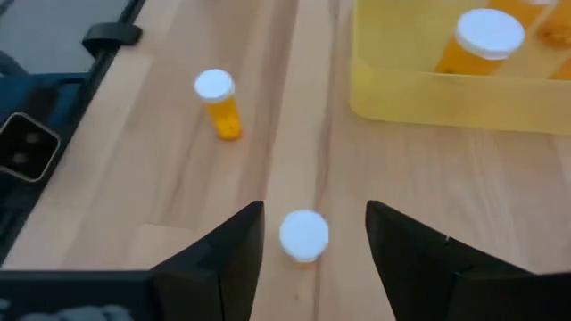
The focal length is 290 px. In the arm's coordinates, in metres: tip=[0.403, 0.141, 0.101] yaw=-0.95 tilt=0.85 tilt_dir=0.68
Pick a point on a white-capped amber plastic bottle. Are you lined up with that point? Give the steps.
White-capped amber plastic bottle: at (305, 237)
Going straight down, the gripper lands at: (313, 240)
Error right in the image ≈ -0.004 m
Error up in the image ≈ 0.002 m
Image right, in the arm's axes = (cos(yaw), sin(yaw)) = (cos(-0.95), sin(-0.95)) = (0.582, -0.813)
Image up, in the arm's axes = (-sin(yaw), cos(yaw)) = (0.813, 0.582)
Move = error right · image right + error up · image up = -0.004 · (0.582, -0.813) + 0.002 · (0.813, 0.582) = (-0.001, 0.004) m
New position = tip + move = (0.403, 0.141) + (-0.001, 0.004) = (0.402, 0.145) m
Distance to move = √((-0.001)² + 0.004²) = 0.004 m
Lined up (within 0.02 m)? 0.004 < 0.02, so yes
